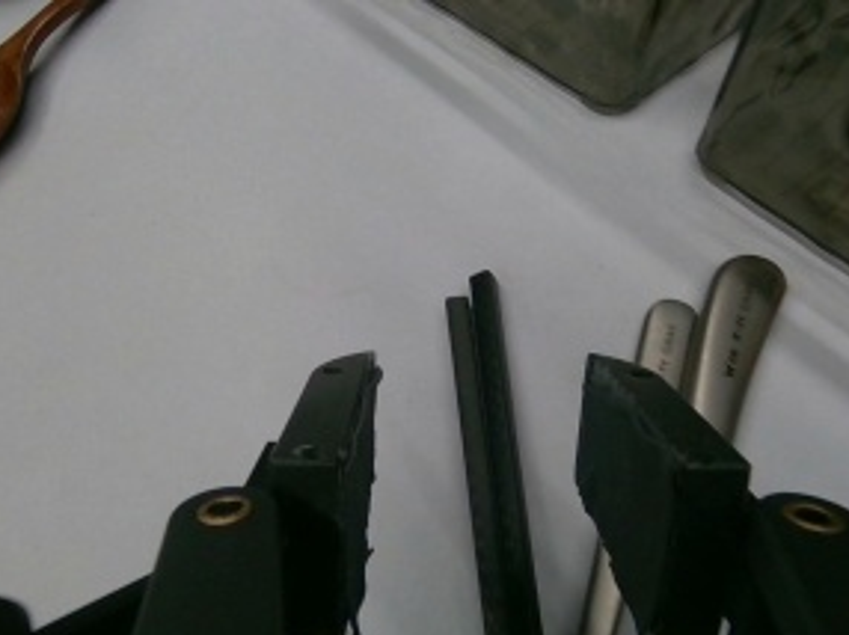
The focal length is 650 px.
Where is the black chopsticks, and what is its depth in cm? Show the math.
Pixel: (497, 491)
Edges: (471, 497), (521, 490)
Size in pixels = √((521 - 471)² + (497 - 490)²) = 50 px
Real size ≈ 1.1 cm
Depth = focal length · real size / size in pixels = 650 · 1.1 / 50 = 14.3 cm
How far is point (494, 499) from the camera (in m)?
0.144
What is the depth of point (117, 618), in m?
0.064
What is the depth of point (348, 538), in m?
0.074
